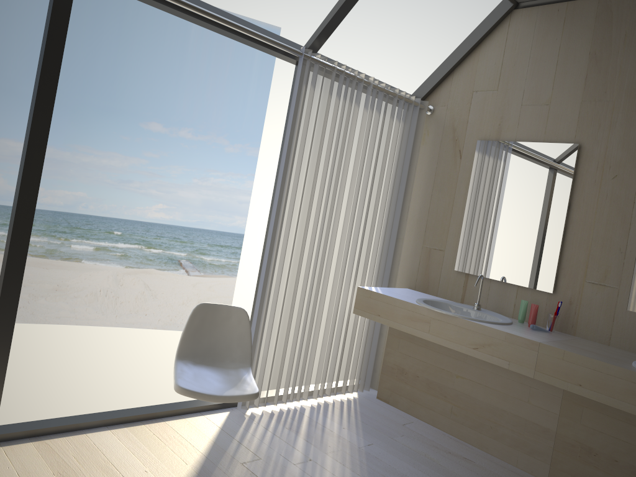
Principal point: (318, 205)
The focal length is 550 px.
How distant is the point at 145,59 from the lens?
12558 millimetres

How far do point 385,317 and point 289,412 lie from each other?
2.63ft

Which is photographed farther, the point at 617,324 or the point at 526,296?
the point at 526,296

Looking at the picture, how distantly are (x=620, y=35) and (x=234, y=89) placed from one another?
36.9ft

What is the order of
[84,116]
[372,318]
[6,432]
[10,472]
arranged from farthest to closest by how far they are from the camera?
[84,116], [372,318], [6,432], [10,472]

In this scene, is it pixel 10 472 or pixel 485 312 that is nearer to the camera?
pixel 10 472

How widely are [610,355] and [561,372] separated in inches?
11.3

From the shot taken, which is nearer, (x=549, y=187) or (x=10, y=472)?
(x=10, y=472)

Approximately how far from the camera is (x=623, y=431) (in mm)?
2698

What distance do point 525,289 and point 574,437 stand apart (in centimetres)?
83

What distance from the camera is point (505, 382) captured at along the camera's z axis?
3157 mm

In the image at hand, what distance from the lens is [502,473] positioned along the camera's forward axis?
2941mm

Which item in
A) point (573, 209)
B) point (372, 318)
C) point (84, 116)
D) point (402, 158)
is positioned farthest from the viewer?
point (84, 116)

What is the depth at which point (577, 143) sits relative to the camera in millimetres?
3173

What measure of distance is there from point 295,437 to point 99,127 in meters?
10.8

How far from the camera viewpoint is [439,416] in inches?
135

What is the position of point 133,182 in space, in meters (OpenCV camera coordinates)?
(-4.25, -0.53, 12.65)

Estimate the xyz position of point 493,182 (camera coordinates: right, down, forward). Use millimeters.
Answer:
(1116, -148, 3497)

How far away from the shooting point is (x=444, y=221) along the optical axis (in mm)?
3749

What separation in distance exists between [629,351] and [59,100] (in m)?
11.8

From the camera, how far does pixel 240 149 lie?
44.8 feet

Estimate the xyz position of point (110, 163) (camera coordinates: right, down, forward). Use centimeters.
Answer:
(-467, -96, 1239)

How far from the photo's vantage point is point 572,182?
3.15 metres
